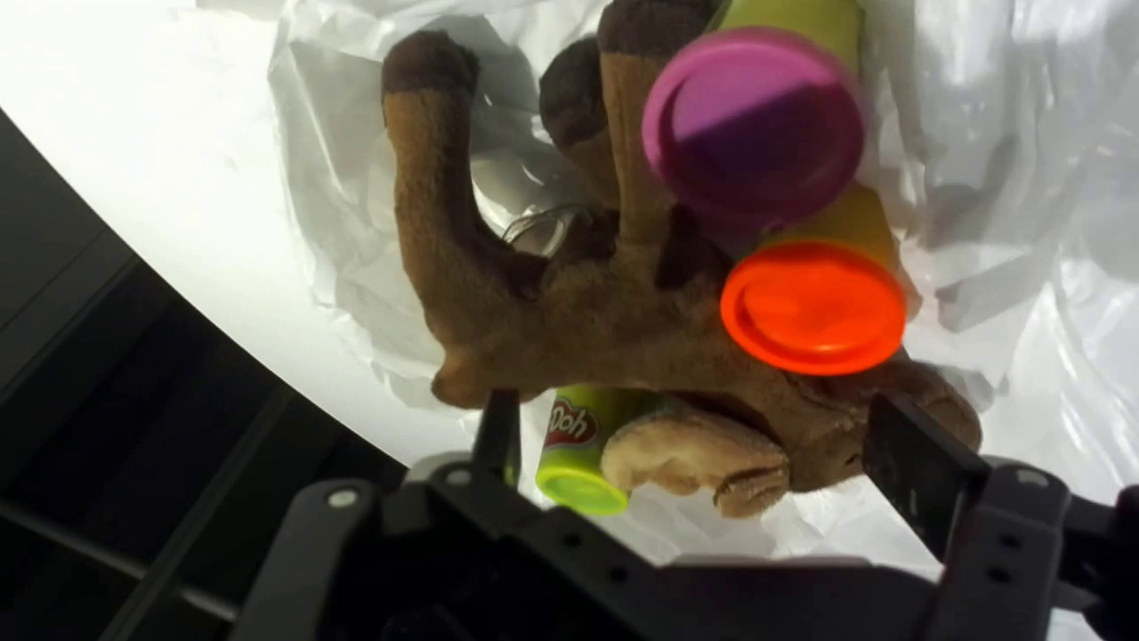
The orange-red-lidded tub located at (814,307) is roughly 4.8 centimeters across.
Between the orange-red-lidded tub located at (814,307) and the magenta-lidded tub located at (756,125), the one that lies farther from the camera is the orange-red-lidded tub.
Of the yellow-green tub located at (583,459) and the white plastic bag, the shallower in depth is the white plastic bag.
